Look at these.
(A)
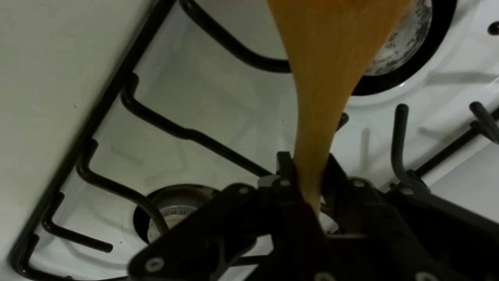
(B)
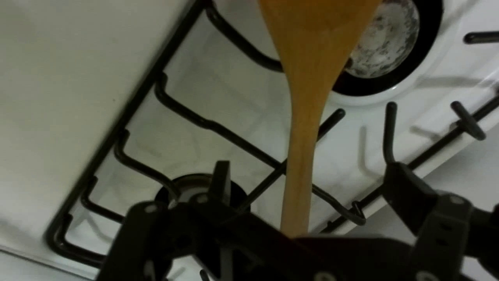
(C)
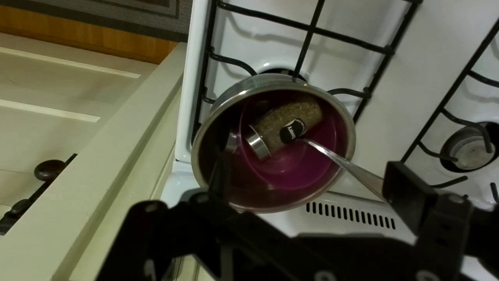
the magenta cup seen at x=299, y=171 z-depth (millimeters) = 340
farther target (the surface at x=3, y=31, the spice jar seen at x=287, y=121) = surface at x=3, y=31
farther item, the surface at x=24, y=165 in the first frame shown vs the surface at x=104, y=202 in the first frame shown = surface at x=104, y=202 in the first frame shown
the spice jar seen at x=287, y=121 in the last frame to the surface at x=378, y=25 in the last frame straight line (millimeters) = 181
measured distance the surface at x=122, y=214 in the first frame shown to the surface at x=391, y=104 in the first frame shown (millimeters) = 235
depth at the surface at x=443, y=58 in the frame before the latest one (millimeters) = 222
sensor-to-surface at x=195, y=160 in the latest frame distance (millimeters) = 297
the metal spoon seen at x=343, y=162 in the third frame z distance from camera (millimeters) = 310
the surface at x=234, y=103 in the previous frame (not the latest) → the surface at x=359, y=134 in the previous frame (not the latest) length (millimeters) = 116
